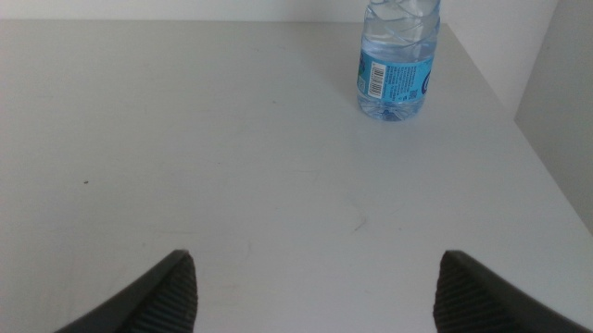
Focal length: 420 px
how should u move the fingers to reach the blue-capped bottle located at (402, 21) (side, height, depth)
In mm, please. -> right by 78; up by 62; forward by 259
